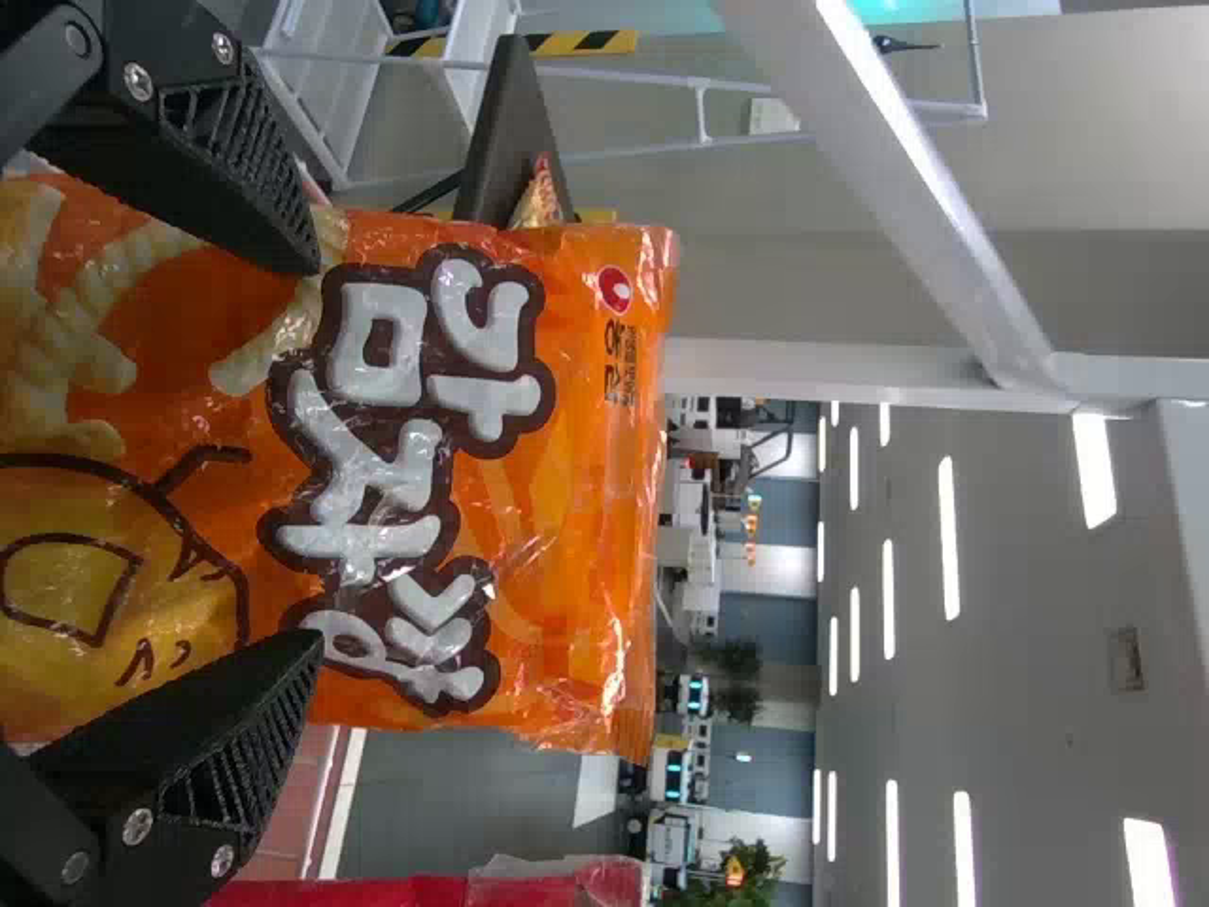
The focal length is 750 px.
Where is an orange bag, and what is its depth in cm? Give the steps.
Position in the image: (588, 435)
Edge pixels: (322, 724), (338, 207)
Size in the image = √((338 − 322)² + (724 − 207)²) = 517 px
Real size ≈ 14.0 cm
Distance from the camera = focal length × real size / size in the image = 750 × 14.0 / 517 = 20.3 cm
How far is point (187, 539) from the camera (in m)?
0.166
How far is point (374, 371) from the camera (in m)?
0.180
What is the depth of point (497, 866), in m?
0.205
